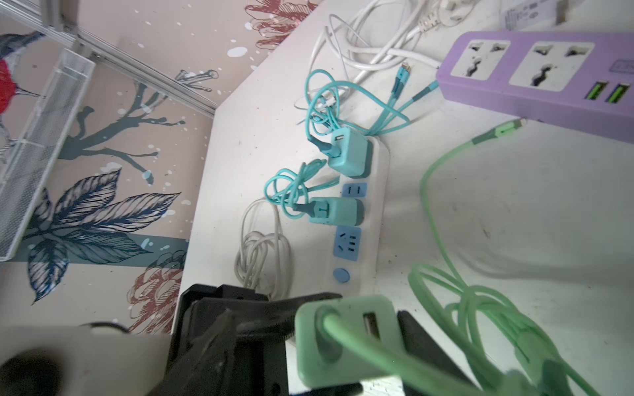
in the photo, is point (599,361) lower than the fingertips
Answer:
yes
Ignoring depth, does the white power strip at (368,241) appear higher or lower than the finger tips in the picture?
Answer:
higher
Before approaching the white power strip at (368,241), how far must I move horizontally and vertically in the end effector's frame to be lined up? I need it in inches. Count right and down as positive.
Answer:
[2.3, 2.4]
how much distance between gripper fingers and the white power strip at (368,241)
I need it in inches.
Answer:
6.0
